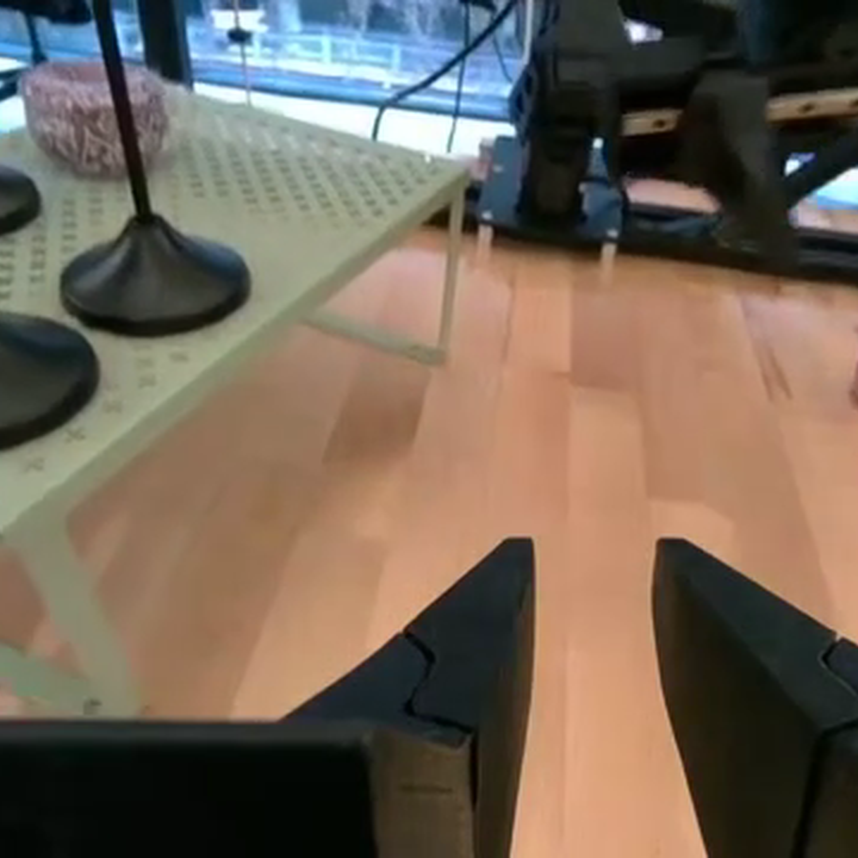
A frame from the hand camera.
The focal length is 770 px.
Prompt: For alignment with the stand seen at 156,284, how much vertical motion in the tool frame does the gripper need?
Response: Up 1.1 cm

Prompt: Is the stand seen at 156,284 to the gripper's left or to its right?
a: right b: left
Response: b

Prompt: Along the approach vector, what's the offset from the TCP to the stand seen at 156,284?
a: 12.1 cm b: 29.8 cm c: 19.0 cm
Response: c

